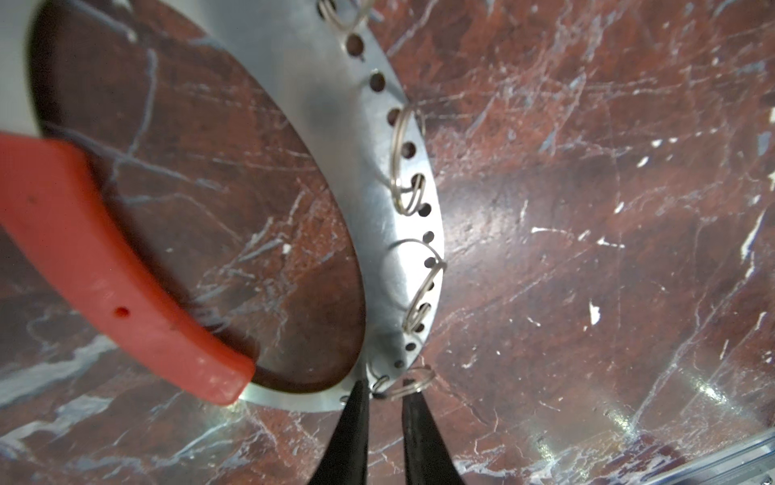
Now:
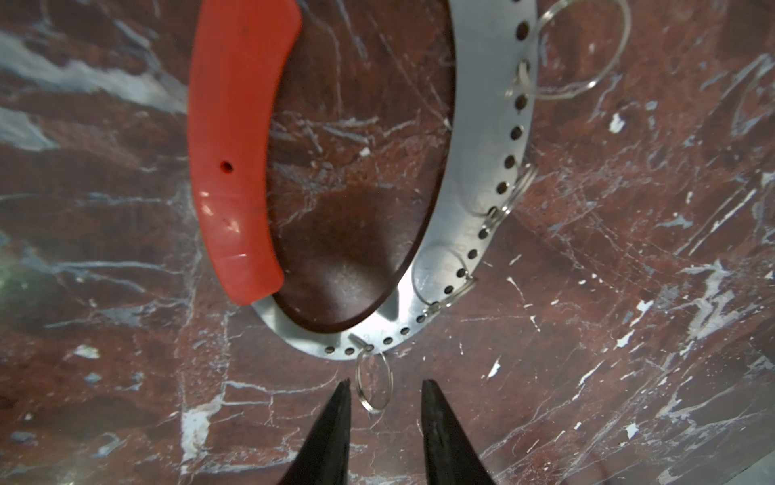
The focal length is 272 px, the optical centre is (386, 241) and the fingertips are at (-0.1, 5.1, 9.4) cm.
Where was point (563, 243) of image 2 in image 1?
[575, 148]
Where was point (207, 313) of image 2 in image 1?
[282, 429]
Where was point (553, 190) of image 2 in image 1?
[509, 114]
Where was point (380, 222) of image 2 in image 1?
[349, 285]
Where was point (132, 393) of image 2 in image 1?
out of view
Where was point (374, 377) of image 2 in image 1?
[460, 394]
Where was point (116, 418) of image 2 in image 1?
out of view
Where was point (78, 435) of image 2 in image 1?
out of view
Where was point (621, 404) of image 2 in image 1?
out of view
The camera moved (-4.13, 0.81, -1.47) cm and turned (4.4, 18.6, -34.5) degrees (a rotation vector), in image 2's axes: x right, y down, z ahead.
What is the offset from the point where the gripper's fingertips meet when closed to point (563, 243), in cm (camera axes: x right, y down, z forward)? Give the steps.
Match in image 1: (575, 148)
Lens distortion: small
With the camera's turn undone = (575, 148) rotated by (-4.4, -18.6, 34.5) degrees = (478, 261)
Shift in x = 478 − 563 = -85 px
Pixels from centre = 478 − 386 = 92 px
Depth = (focal length × move right − pixels from centre × move ahead) / shift = (272 × (-4.13) − 92 × (-1.47)) / (-85) = (-1123.36 − (-135.24)) / (-85) = -988.12 / (-85) = 11.6 cm
Right of the camera = (x − centre x) × depth / focal length = (563 − 386) × 11.6 / 272 = 7.5 cm
Down from the camera = (y − centre y) × depth / focal length = (243 − 241) × 11.6 / 272 = 0.1 cm
From the fingertips = (right, down, depth) − fingertips = (7.5, 0.1, 11.6) − (-0.1, 5.1, 9.4) = (7.6, -5.0, 2.2) cm
Between the fingers? no
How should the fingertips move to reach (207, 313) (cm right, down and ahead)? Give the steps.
Match in image 1: (282, 429)
Lens distortion: small
With the camera's turn undone = (282, 429) rotated by (-4.4, -18.6, 34.5) degrees = (14, 364)
Shift in x = 14 − 207 = -193 px
Pixels from centre = 14 − 386 = -372 px
Depth = (focal length × move right − pixels from centre × move ahead) / shift = (272 × (-4.13) − (-372) × (-1.47)) / (-193) = (-1123.36 − 546.84) / (-193) = -1670.2 / (-193) = 8.7 cm
Right of the camera ≈ -5.7 cm
Down from the camera ≈ 2.1 cm
From the fingertips = (right, down, depth) − fingertips = (-5.7, 2.1, 8.7) − (-0.1, 5.1, 9.4) = (-5.6, -3.0, -0.7) cm
Between the fingers? no
